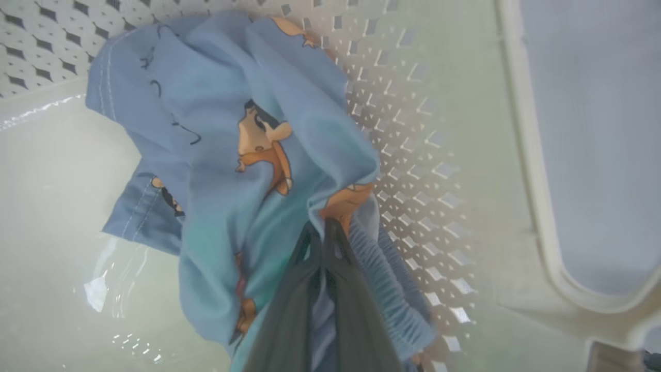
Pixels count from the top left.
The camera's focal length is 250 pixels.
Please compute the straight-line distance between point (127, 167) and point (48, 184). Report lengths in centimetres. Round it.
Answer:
5 cm
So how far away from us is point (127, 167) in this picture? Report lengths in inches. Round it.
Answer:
8 in
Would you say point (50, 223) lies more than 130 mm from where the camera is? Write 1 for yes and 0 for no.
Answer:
1
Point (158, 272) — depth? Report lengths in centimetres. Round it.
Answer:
20 cm
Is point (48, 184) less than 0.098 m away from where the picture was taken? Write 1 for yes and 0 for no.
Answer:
0
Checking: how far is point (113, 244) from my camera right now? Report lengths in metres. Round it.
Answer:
0.19 m
